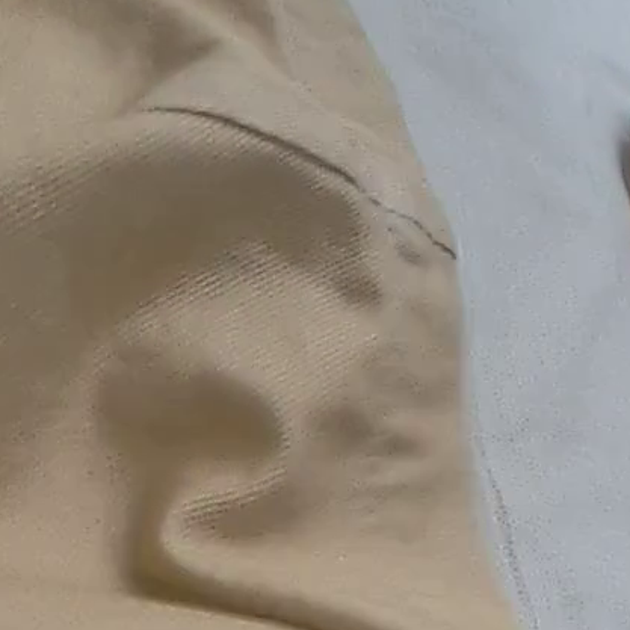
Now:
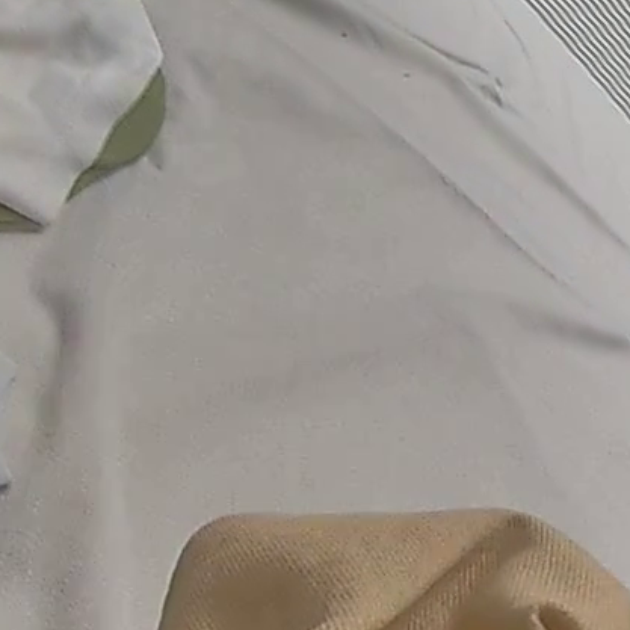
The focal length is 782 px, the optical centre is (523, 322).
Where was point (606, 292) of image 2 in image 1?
out of view
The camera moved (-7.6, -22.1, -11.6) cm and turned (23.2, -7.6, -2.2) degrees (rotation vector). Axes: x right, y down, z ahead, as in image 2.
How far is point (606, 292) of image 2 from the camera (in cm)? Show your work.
Match in image 1: out of view, so can't triangulate
Depth by eye: about 73.7 cm
